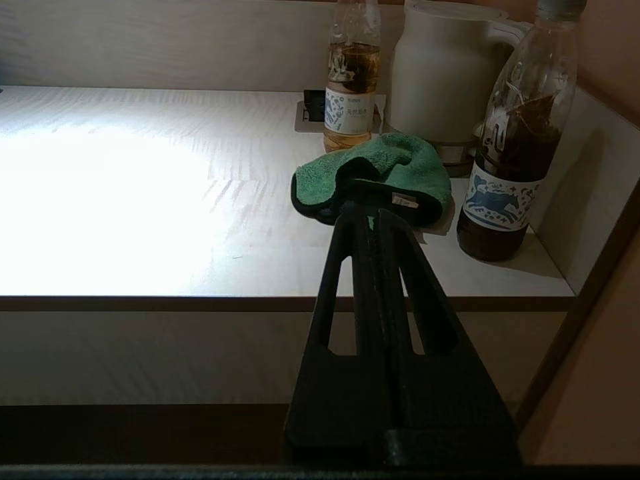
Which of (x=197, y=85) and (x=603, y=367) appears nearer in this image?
(x=603, y=367)

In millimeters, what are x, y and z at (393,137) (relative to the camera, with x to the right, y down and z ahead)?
(87, -122, 509)

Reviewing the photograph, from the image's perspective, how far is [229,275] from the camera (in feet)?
1.312

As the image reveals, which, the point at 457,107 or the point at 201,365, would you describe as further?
the point at 457,107

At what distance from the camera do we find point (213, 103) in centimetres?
74.0

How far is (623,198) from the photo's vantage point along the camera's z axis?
0.322 metres

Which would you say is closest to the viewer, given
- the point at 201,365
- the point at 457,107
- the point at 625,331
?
the point at 625,331

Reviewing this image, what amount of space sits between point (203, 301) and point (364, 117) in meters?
0.315

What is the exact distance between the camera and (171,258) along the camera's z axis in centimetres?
41.8

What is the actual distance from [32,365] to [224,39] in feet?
1.879

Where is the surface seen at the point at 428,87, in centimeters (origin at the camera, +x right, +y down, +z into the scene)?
(12.6, -17.7, 49.3)

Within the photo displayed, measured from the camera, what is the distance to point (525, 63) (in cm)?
32.2

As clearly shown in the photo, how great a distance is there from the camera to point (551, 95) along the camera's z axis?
1.047 ft

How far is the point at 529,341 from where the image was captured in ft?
1.372

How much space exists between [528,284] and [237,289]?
27.0 cm

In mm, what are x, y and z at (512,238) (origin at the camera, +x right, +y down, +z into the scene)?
(180, -2, 394)

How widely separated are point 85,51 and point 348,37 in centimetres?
51.5

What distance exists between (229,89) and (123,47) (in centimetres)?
18.6

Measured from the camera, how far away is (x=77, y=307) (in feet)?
1.244

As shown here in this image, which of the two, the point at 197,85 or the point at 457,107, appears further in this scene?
the point at 197,85

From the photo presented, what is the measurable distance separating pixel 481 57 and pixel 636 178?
0.230 metres

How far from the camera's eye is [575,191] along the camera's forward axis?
37.9 centimetres

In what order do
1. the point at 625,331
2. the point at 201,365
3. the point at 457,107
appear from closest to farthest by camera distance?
the point at 625,331
the point at 201,365
the point at 457,107
